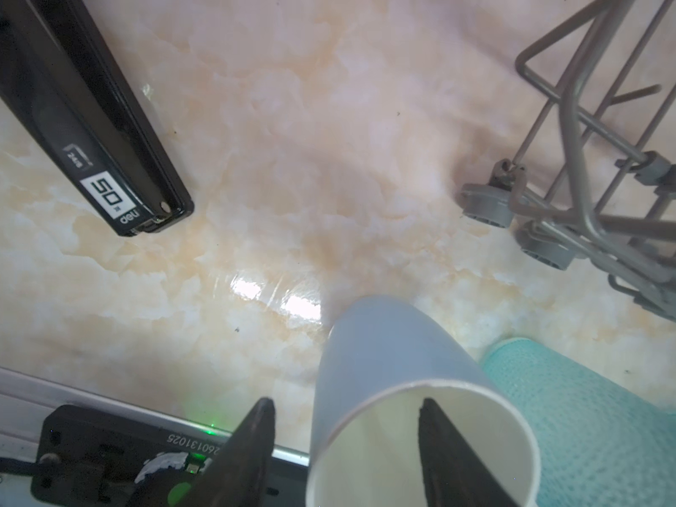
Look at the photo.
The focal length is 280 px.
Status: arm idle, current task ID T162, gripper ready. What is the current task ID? The current task ID is T162.
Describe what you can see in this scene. A pale, hollow, cup-like object sits near the gripper fingers on a glossy, cream, marble-patterned surface. A black stapler is at the upper left, a grey wire rack is at the upper right, and a textured teal object is at the lower right. Along the lower left edge there is a black electronic device with a green light.
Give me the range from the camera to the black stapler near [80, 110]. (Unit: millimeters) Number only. 125
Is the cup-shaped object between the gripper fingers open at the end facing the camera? Yes, its open end faces the camera.
